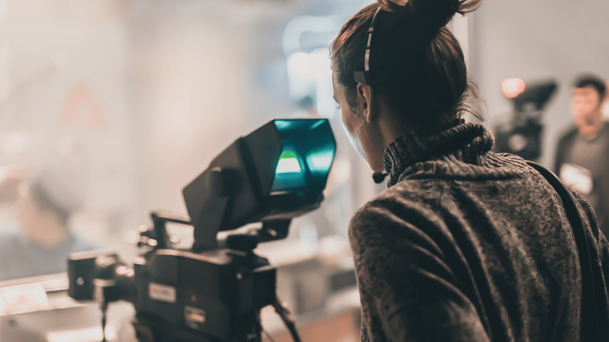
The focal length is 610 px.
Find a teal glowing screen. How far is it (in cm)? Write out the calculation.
Location: (304, 154)
Edge pixels: (293, 190), (313, 118)
Span in pixels = √((313 − 293)² + (190 − 118)²) = 75 px
True span ≈ 14.1 cm
Distance = focal length × true span ÷ span in pixels = 610 × 14.1 ÷ 75 = 114.7 cm
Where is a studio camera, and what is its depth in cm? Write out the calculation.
Location: (524, 117)
Edge pixels: (516, 155), (534, 83)
Span in pixels = √((534 − 516)² + (155 − 83)²) = 74 px
True span ≈ 30.4 cm
Distance = focal length × true span ÷ span in pixels = 610 × 30.4 ÷ 74 = 250.6 cm
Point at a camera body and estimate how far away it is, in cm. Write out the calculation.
Location: (183, 289)
Edge pixels: (70, 280), (274, 298)
Span in pixels = √((274 − 70)² + (298 − 280)²) = 205 px
True span ≈ 39.4 cm
Distance = focal length × true span ÷ span in pixels = 610 × 39.4 ÷ 205 = 117.2 cm
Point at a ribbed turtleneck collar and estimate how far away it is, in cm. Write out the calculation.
Location: (436, 147)
Edge pixels: (384, 160), (491, 136)
Span in pixels = √((491 − 384)² + (160 − 136)²) = 110 px
True span ≈ 16.3 cm
Distance = focal length × true span ÷ span in pixels = 610 × 16.3 ÷ 110 = 90.4 cm
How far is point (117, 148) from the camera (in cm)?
201.7
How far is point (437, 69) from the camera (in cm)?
91.4
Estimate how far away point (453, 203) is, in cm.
84.4
